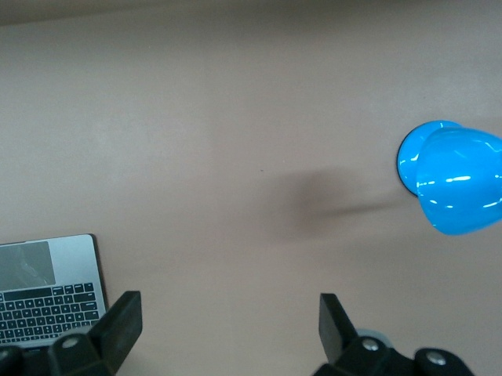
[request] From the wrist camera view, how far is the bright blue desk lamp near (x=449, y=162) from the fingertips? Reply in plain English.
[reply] The bright blue desk lamp near (x=449, y=162) sits 26.6 cm from the gripper's fingertips.
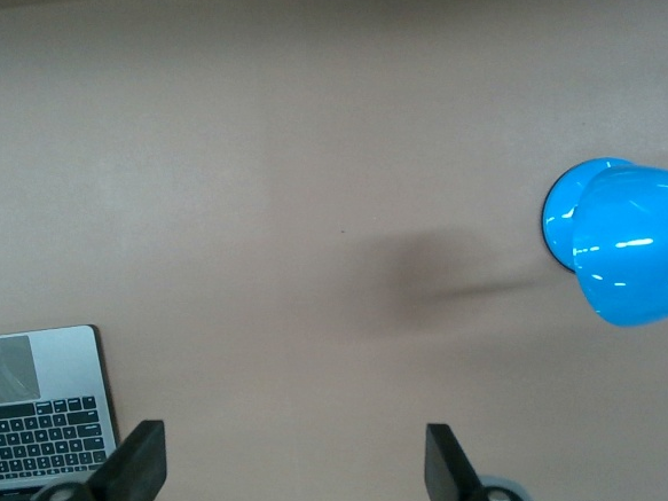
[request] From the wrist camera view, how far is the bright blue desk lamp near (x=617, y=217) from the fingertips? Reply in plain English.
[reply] The bright blue desk lamp near (x=617, y=217) sits 26.7 cm from the gripper's fingertips.
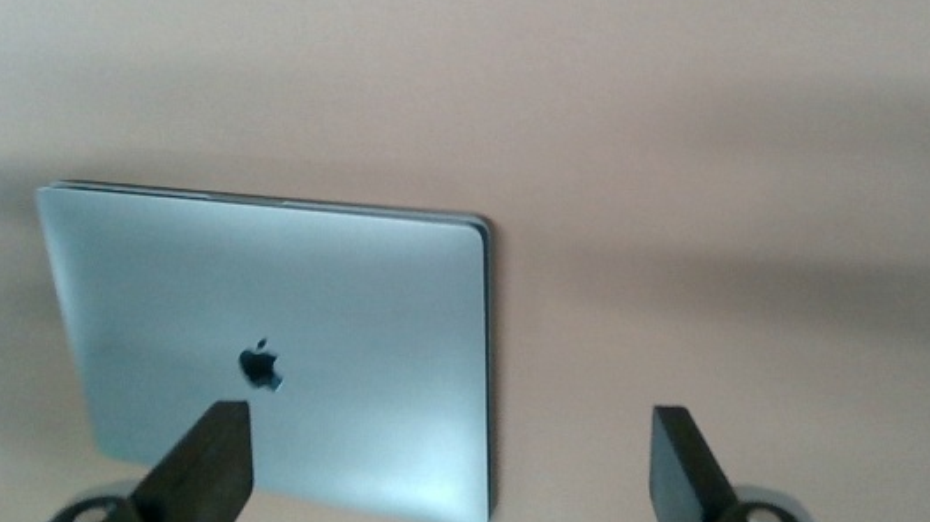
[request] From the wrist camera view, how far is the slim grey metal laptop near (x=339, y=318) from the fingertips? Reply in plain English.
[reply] The slim grey metal laptop near (x=339, y=318) sits 27.2 cm from the gripper's fingertips.
